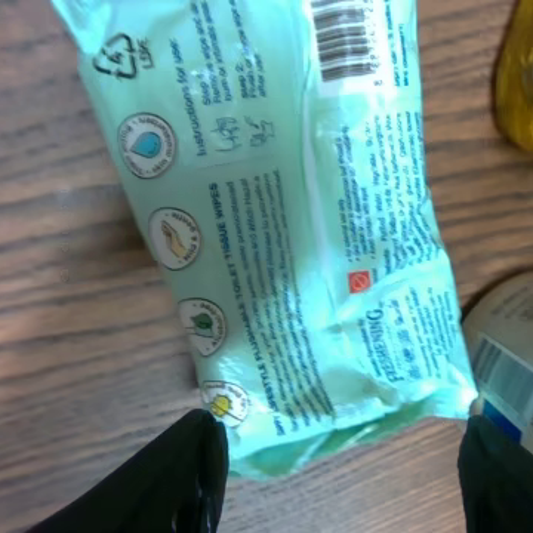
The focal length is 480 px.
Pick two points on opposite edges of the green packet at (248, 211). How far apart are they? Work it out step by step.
True size ≈ 6.2 cm
Opposite edges: (147, 244), (423, 157)
Apparent size = √((423 - 147)² + (244 - 157)²) = 289 px
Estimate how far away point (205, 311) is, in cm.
9.9
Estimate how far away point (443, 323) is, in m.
0.11
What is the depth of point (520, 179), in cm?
15.0
